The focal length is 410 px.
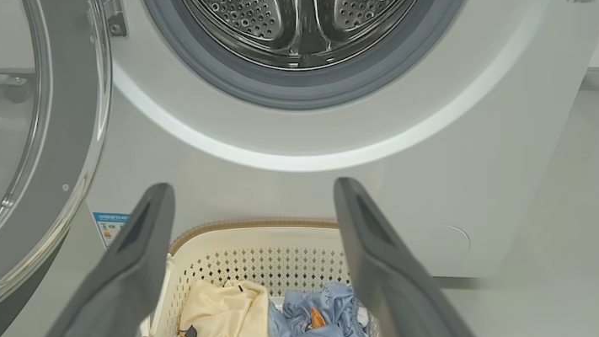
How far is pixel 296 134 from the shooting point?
51.1cm

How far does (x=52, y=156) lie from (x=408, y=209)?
42.8 cm

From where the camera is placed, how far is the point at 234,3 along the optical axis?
440 mm

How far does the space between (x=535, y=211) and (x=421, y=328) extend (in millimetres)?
836

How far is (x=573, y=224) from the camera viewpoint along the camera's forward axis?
0.79m

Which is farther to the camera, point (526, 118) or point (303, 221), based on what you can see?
point (303, 221)

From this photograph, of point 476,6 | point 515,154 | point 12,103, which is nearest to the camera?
point 12,103

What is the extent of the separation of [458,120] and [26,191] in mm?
427

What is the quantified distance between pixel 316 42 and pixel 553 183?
64.5cm

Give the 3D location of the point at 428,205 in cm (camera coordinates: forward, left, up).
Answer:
(55.7, -16.1, -4.7)

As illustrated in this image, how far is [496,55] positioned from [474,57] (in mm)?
21

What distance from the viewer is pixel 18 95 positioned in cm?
25.6

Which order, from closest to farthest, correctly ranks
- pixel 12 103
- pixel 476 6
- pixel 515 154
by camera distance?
pixel 12 103 < pixel 476 6 < pixel 515 154

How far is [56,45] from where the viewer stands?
10.26 inches

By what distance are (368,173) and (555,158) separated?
0.62m

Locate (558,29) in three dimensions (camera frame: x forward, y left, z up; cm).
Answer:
(42.5, -25.1, 13.6)

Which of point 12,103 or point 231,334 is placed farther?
point 231,334

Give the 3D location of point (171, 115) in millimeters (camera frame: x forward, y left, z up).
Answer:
(489, 155, 64)

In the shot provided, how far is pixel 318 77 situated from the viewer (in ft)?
1.59

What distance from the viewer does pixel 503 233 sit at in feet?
1.93

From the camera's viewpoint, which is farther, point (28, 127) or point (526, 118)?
point (526, 118)

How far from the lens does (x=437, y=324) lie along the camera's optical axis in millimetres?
75

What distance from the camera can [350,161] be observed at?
520 millimetres
